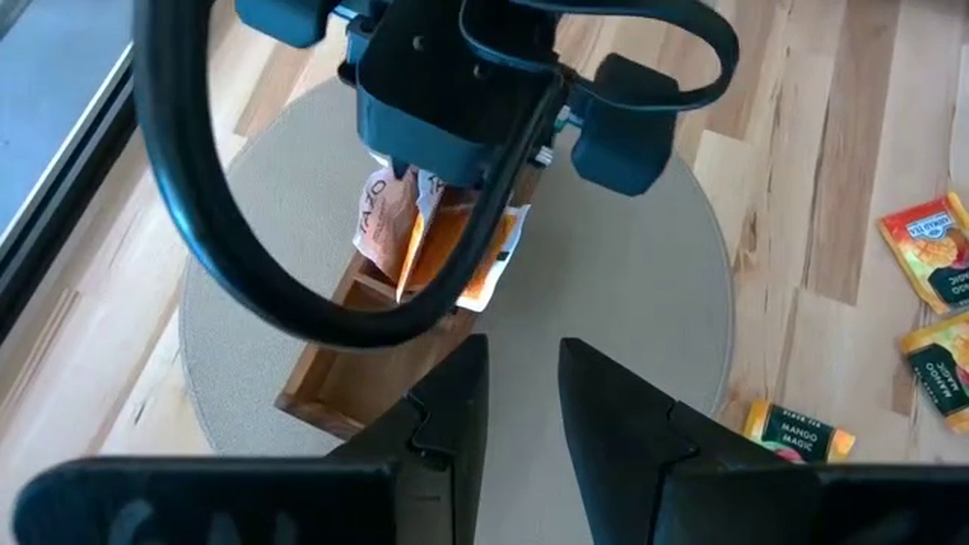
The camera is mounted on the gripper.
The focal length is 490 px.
The lateral offset of the yellow packet at column 933, row 345 from the gripper fingertips is 29.2 cm to the right.
The gripper's remaining advance to be level with the yellow packet at column 933, row 345 is 19.9 cm.
